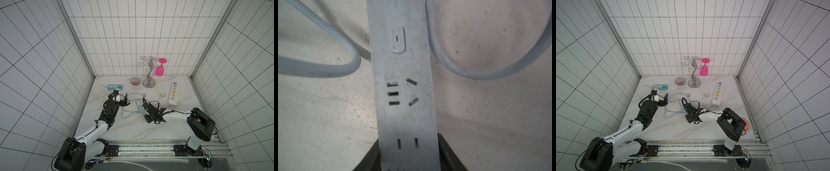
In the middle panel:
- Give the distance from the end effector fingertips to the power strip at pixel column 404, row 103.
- 0.043 m
